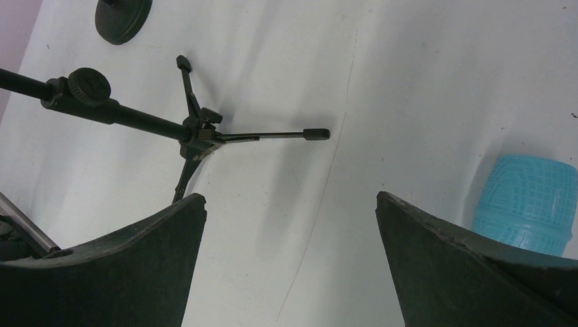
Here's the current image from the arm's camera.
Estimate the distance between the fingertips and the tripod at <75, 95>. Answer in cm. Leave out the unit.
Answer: 14.1
